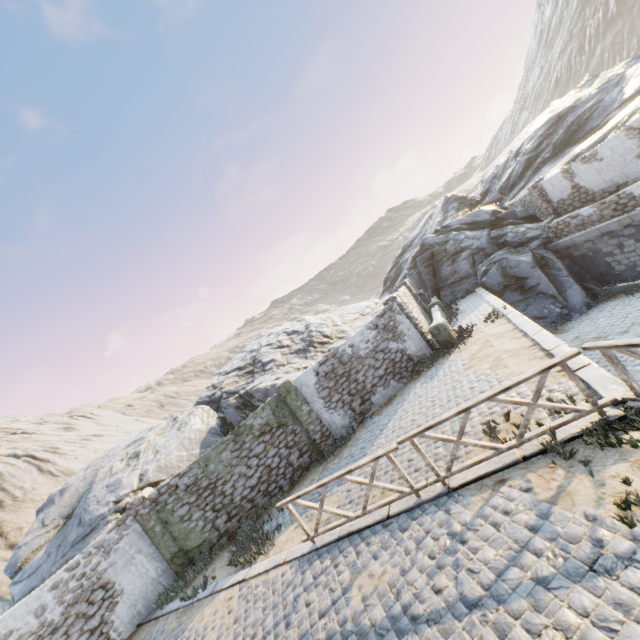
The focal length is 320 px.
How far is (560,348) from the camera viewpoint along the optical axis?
297 inches

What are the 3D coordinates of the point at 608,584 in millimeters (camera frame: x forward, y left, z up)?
(3330, -3002, -2753)

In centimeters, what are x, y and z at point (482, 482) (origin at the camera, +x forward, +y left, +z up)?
(573, -291, -291)

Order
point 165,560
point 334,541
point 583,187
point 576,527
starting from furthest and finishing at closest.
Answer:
point 583,187 → point 165,560 → point 334,541 → point 576,527

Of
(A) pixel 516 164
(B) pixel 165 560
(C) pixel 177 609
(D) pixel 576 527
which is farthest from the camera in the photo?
(A) pixel 516 164

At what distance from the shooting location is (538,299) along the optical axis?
17031 millimetres

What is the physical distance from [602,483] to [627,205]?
14389 millimetres

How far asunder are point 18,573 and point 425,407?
17.0 metres

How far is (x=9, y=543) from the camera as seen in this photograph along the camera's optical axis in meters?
24.7

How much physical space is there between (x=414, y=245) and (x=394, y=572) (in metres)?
27.8

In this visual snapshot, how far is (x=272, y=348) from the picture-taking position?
2227cm

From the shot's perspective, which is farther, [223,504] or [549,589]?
[223,504]

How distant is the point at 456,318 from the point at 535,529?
1319 cm

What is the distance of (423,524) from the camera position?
19.0ft

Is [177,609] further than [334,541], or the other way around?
[177,609]

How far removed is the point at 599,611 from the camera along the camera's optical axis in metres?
3.20

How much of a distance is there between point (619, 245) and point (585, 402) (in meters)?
13.1

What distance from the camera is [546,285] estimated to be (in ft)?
55.1

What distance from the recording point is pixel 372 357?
1329 cm

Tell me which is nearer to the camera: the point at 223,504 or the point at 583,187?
the point at 223,504

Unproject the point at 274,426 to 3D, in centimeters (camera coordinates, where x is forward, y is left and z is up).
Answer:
(1219, 173, -406)

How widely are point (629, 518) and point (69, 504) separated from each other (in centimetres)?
2010

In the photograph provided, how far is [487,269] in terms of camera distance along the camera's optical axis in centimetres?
1872
